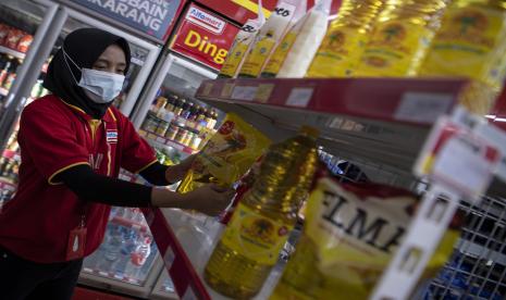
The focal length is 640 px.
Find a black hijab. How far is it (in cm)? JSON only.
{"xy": [83, 58], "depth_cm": 188.8}
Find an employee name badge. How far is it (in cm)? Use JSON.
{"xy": [76, 244], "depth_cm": 178.9}
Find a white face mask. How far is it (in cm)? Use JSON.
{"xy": [98, 83], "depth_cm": 190.8}
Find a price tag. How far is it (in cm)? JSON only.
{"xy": [458, 159], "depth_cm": 99.4}
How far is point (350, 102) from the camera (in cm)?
107.2
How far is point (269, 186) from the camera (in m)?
1.388
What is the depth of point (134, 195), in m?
1.557
